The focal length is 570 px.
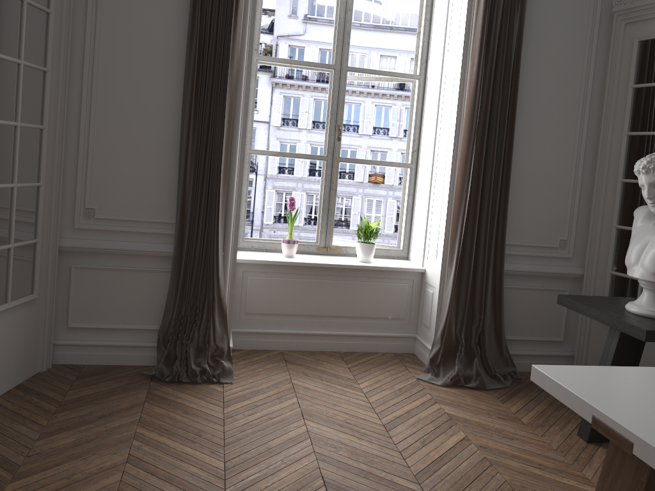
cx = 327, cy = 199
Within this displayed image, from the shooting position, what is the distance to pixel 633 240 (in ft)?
10.8

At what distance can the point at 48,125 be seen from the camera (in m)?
3.36

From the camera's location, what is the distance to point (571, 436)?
324 cm

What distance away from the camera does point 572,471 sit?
2.85m

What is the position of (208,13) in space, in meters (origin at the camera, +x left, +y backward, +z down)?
(0.76, -3.60, -1.19)

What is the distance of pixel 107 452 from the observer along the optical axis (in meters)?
2.64

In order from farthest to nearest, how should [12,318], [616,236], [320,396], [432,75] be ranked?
[432,75], [616,236], [320,396], [12,318]

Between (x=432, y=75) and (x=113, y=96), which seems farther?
(x=432, y=75)

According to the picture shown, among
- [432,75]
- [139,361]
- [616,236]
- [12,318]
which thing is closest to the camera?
[12,318]

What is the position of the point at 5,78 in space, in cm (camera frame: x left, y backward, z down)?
(167, -294, -63)

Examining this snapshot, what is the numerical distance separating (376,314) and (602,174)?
1.98m

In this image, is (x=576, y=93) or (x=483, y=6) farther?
(x=576, y=93)

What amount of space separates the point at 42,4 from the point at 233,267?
195cm

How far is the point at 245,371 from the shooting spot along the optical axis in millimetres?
3813

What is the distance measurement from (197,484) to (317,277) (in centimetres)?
204

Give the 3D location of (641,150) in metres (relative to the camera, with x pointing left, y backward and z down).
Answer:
(-2.18, -3.92, -0.34)

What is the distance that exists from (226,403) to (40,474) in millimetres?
1069

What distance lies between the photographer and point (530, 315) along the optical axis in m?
4.29

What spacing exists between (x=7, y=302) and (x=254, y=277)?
1.65 meters

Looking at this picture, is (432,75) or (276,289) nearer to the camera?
(276,289)

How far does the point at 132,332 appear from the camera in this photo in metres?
3.76

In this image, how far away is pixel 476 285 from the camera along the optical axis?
4047mm

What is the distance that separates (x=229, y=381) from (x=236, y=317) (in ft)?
2.30
